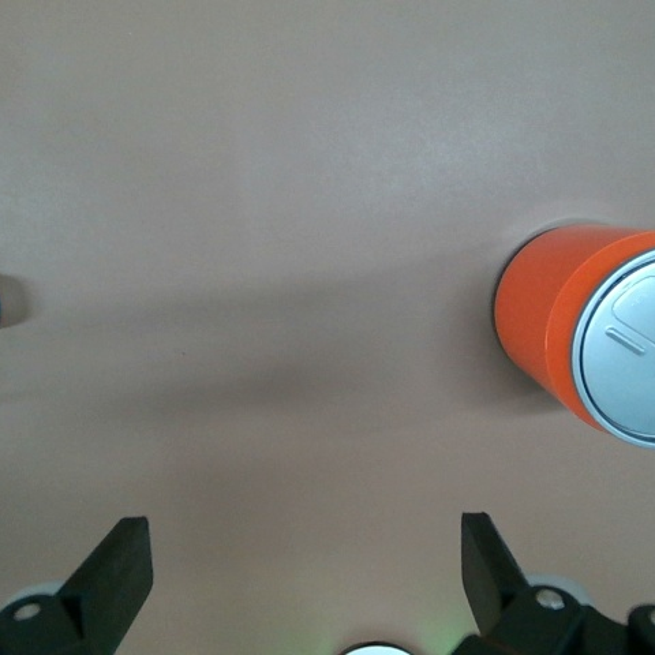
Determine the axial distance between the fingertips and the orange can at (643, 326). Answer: about 24.1 cm
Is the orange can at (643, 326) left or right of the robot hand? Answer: right
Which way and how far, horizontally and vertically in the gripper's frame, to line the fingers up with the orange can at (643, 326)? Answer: right: 24.4 cm / up: 3.4 cm
